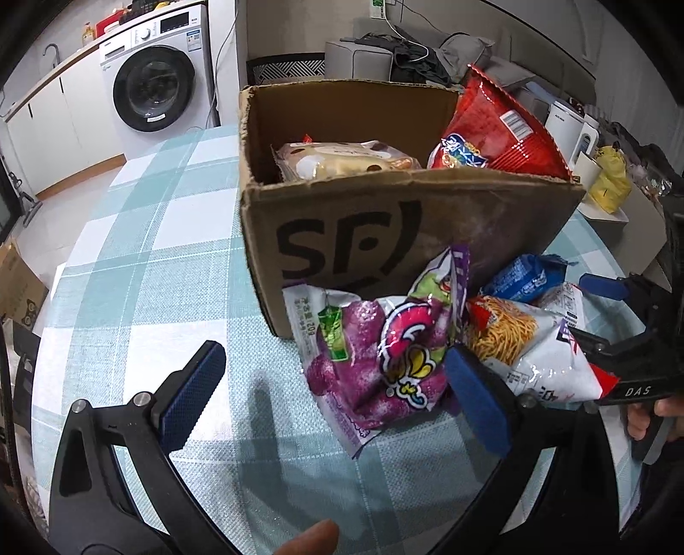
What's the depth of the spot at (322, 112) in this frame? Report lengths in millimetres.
226 millimetres
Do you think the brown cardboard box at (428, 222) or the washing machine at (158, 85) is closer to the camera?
The brown cardboard box
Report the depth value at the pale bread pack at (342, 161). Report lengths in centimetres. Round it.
16 centimetres
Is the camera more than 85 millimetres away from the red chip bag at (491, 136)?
Yes
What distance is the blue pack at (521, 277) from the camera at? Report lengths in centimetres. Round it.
16 centimetres
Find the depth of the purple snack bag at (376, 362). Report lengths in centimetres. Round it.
12 centimetres
